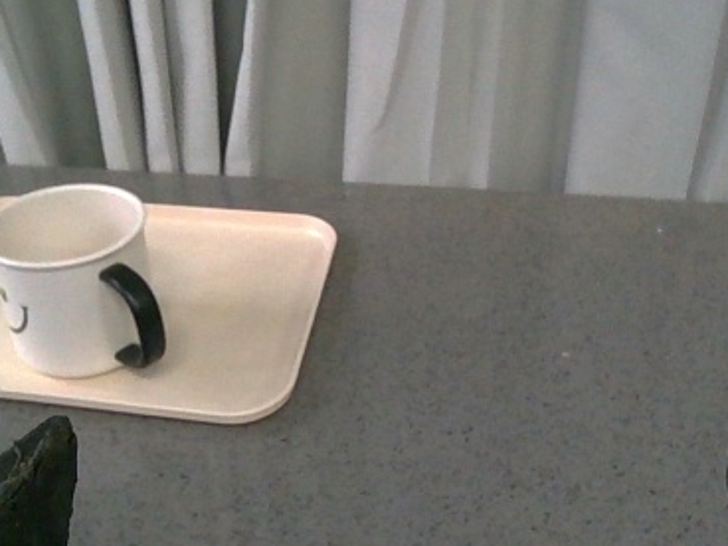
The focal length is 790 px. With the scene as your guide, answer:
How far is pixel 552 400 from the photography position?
0.459 metres

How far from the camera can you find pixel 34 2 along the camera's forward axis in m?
0.666

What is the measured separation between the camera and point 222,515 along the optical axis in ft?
1.265

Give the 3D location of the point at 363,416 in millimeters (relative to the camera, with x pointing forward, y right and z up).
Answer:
(446, -1, -81)

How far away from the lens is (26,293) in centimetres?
42.8

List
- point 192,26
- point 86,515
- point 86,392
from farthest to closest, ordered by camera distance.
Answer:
point 192,26 > point 86,392 > point 86,515

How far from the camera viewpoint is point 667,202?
669 mm

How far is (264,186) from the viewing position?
68.9 cm

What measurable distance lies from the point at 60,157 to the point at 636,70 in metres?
0.518

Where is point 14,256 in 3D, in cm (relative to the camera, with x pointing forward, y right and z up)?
(46.4, -20.9, 1.0)

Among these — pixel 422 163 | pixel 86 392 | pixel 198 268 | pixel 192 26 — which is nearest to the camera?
pixel 86 392

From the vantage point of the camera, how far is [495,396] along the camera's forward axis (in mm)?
462

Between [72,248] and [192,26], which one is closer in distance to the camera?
[72,248]

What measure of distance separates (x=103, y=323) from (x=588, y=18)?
1.355 feet

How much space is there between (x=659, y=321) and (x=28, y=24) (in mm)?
566

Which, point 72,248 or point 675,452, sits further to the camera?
point 72,248

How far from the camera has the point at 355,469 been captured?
41.1 cm

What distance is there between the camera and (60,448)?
92 mm

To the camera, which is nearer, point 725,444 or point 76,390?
point 725,444

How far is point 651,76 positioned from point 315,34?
26.7cm

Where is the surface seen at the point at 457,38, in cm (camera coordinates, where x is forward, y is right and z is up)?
(60.3, 7.1, 17.9)

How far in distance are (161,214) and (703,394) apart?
41.7 cm

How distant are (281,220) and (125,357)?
199mm
